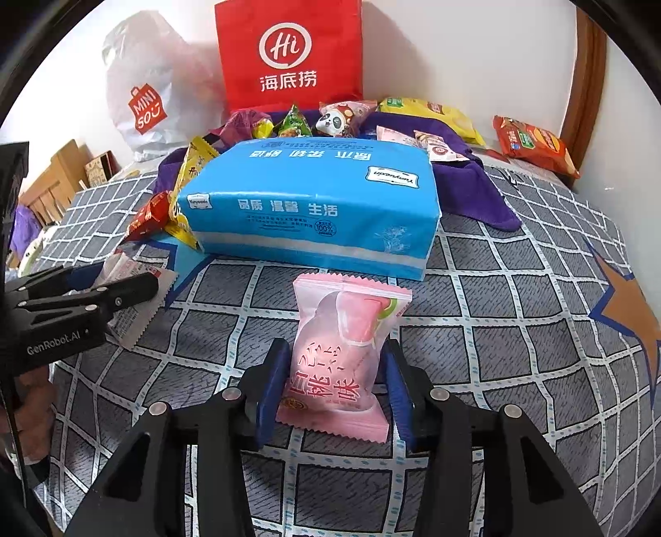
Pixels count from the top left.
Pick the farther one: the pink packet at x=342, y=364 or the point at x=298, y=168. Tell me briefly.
The point at x=298, y=168, I'd say.
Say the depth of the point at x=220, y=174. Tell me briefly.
13.8 centimeters from the camera.
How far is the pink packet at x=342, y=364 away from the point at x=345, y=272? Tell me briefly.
Around 7.4 centimeters.
